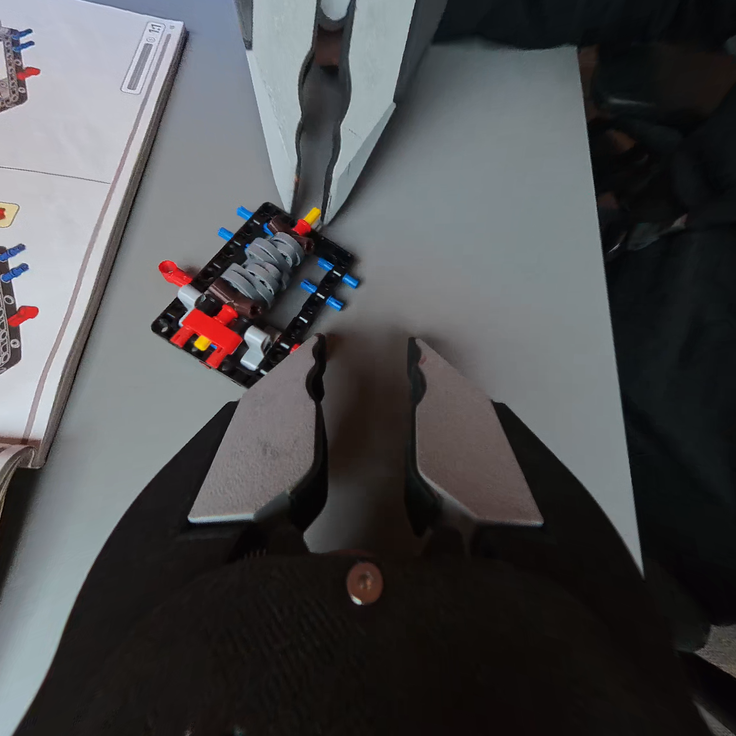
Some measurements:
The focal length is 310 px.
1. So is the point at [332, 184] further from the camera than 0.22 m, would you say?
no
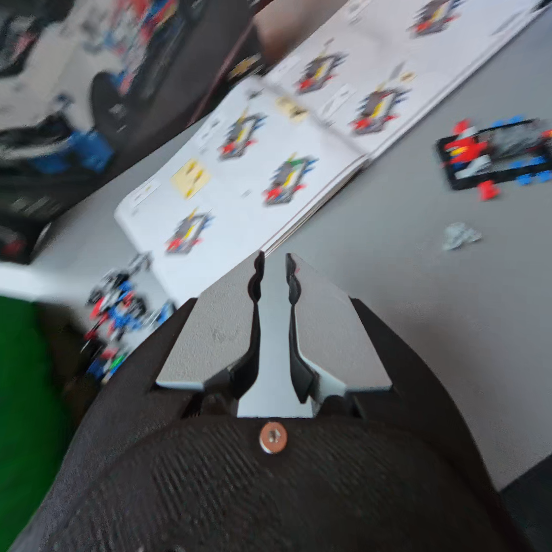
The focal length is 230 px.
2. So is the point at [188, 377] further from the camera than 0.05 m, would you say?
yes
